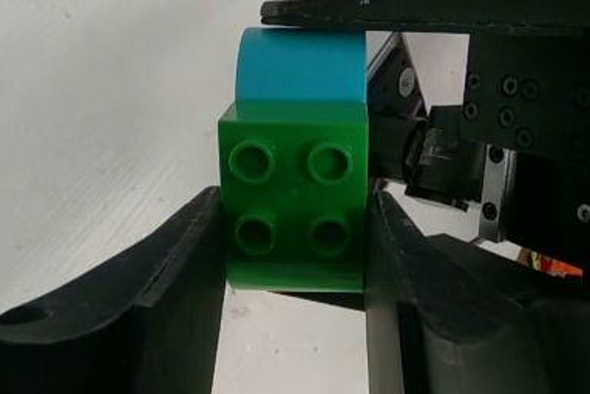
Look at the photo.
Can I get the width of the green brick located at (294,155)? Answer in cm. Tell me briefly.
The width of the green brick located at (294,155) is 3.1 centimeters.
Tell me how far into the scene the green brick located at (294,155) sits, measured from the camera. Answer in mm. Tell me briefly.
From the lens, the green brick located at (294,155) is about 130 millimeters away.
